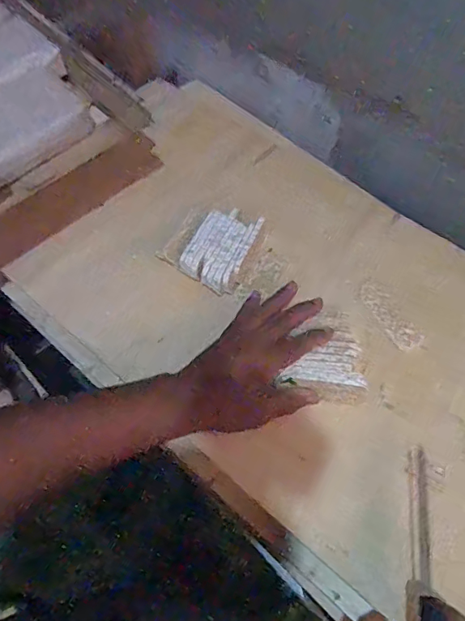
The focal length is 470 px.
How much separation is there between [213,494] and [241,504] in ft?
0.093

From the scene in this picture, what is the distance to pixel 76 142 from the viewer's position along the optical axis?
1.732 ft

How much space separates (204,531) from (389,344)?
0.276 metres

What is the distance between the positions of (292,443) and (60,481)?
219 mm

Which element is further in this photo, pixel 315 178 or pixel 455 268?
pixel 315 178

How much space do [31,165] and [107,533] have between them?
1.222 ft

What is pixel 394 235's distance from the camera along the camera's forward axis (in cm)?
58.8

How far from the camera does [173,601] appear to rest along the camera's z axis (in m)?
0.387

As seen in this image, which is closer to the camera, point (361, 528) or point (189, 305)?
point (361, 528)

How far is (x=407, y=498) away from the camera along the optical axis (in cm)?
44.2

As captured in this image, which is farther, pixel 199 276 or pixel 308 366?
pixel 199 276

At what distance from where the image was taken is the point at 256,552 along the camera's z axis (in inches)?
16.50

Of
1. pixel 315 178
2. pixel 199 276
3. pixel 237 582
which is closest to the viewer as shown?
pixel 237 582

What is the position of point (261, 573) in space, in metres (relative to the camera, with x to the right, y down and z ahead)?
(0.025, 0.228, 0.410)

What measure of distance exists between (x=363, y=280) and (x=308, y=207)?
0.433ft

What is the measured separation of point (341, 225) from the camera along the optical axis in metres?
0.611

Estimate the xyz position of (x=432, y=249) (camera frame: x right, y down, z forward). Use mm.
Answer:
(244, -75, 577)

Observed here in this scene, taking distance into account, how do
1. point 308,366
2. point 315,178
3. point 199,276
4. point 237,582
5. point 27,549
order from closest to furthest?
point 27,549 → point 237,582 → point 308,366 → point 199,276 → point 315,178

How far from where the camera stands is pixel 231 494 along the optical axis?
44.8cm

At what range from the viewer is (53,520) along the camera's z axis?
1.239 feet

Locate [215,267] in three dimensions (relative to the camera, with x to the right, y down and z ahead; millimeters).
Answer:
(-19, -50, 548)

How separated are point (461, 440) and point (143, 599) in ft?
1.081

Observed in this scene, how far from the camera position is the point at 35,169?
1.655 ft
